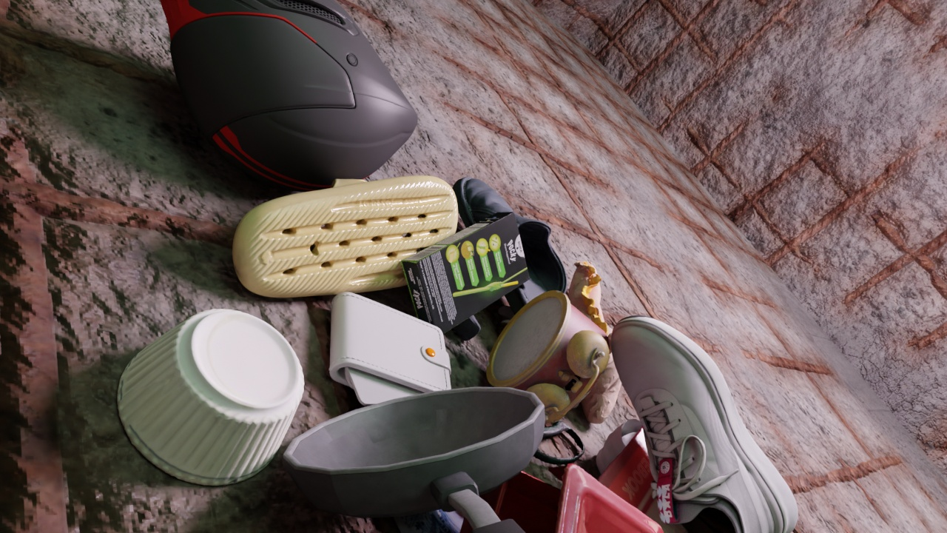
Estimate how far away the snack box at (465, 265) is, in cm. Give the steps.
Opposite edges: (412, 302), (523, 246)
Actual span parallel to the image plane ≈ 13.0 cm
Span in the image = √((523 − 412)² + (302 − 246)²) = 124 px
Focal length ≈ 680 px
Distance from the camera = focal length × actual span ÷ span in the image = 680 × 13.0 ÷ 124 = 71.3 cm
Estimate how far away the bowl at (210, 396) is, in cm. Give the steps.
Opposite edges: (116, 396), (302, 396)
Actual span parallel to the image plane ≈ 12.4 cm
Span in the image = 302 − 116 = 186 px
Distance from the camera = focal length × actual span ÷ span in the image = 680 × 12.4 ÷ 186 = 45.3 cm
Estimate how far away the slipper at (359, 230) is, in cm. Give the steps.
Opposite edges: (232, 245), (456, 228)
Actual span parallel to the image plane ≈ 21.7 cm
Span in the image = √((456 − 232)² + (245 − 228)²) = 225 px
Distance from the camera = focal length × actual span ÷ span in the image = 680 × 21.7 ÷ 225 = 65.6 cm
